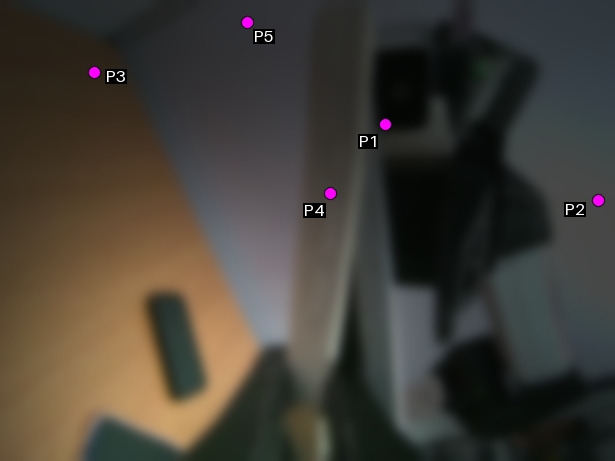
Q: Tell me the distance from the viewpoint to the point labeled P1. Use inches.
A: 7.4 in.
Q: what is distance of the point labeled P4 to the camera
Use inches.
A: 3.0 in.
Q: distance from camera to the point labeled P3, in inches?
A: 25.2 in.
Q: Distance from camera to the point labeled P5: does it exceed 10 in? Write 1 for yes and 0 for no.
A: 1
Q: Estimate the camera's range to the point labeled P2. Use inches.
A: 27.2 in.
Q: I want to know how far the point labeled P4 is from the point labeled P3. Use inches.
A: 28.2 in.
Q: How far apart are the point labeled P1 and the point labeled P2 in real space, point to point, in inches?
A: 27.3 in.
